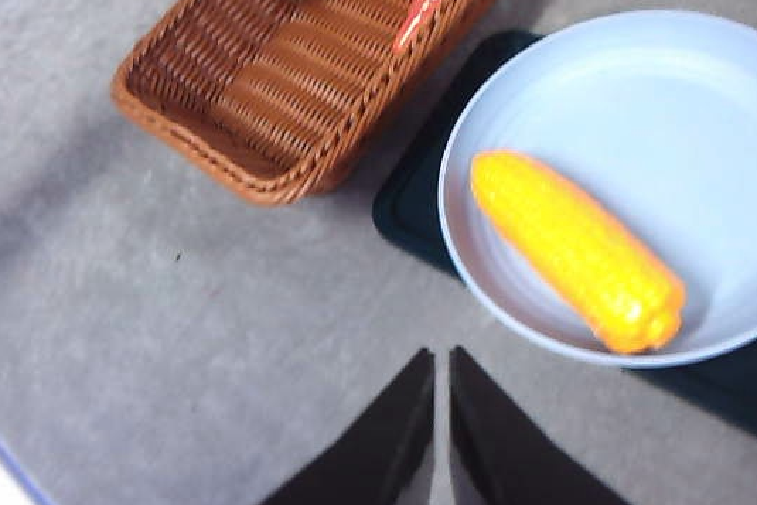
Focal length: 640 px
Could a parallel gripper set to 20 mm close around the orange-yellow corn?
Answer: No
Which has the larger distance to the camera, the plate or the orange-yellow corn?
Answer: The plate
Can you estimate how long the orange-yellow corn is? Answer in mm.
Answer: 136 mm
